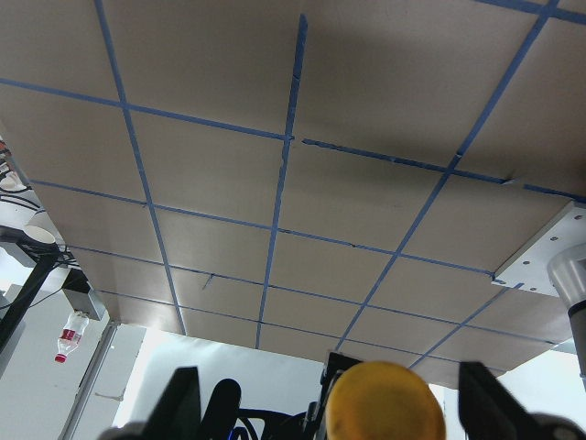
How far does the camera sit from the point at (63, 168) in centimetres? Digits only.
75.6

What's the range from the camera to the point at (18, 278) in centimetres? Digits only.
140.1

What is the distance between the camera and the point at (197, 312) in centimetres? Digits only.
121.7

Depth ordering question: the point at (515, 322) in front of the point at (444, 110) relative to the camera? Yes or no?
No

